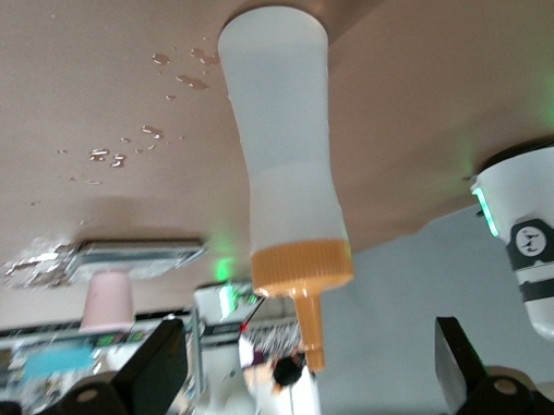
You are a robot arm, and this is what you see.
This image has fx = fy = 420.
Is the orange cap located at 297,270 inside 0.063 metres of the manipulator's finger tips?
Yes

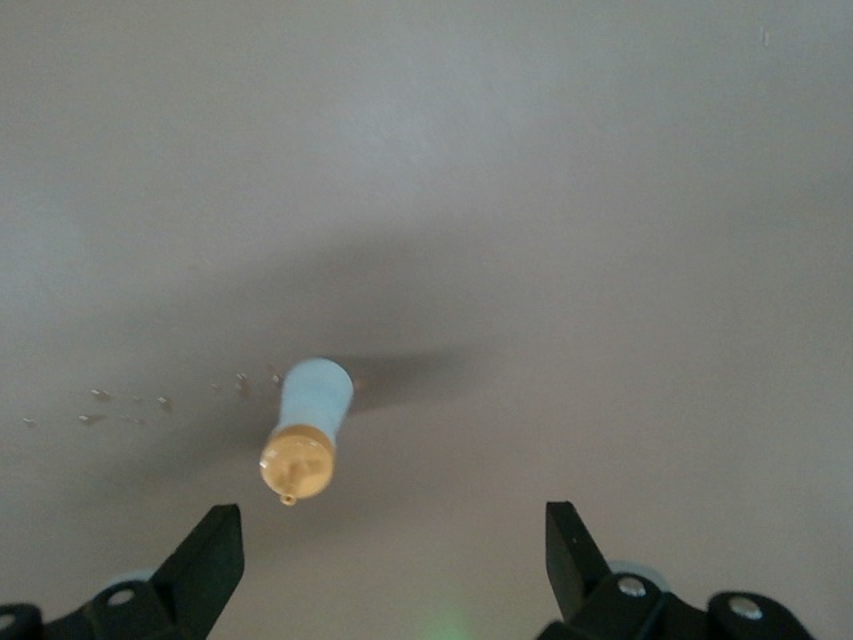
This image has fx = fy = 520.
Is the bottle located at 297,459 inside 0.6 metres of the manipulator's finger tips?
Yes

